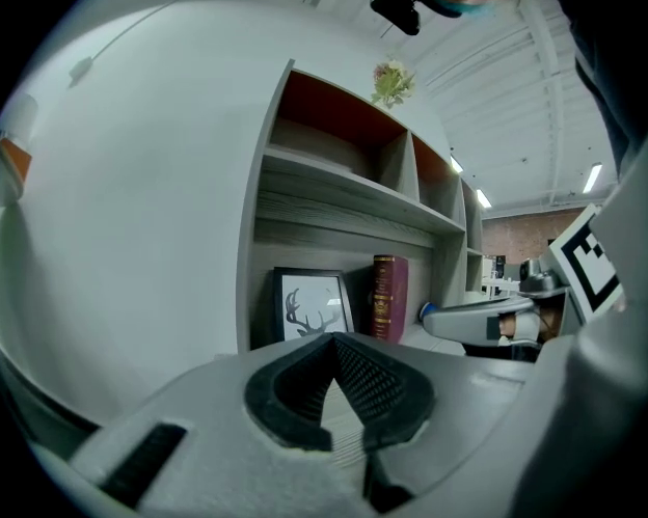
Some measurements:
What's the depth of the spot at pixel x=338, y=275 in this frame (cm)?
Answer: 34.2 centimeters
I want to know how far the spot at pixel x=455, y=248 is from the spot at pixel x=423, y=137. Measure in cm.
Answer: 56.0 centimeters
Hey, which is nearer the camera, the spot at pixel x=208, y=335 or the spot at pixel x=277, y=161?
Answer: The spot at pixel x=277, y=161
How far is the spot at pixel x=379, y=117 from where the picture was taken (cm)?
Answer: 27.6 centimeters
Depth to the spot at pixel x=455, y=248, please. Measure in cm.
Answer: 44.5 centimeters
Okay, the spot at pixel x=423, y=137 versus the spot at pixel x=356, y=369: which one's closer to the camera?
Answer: The spot at pixel x=356, y=369
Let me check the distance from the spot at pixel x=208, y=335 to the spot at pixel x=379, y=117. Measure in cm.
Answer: 59.2 centimeters
